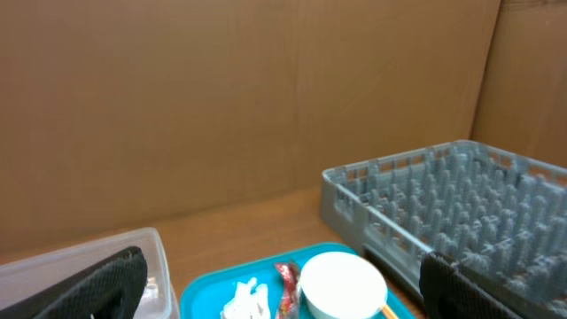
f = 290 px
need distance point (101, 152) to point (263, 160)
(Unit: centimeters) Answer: around 33.7 centimeters
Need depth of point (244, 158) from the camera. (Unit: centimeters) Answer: around 67.4 centimeters
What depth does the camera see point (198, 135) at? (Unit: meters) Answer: around 0.615 meters
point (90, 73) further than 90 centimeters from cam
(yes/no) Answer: no
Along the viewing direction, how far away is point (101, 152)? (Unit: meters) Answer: around 0.553 meters
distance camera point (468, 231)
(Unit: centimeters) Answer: around 53.8 centimeters
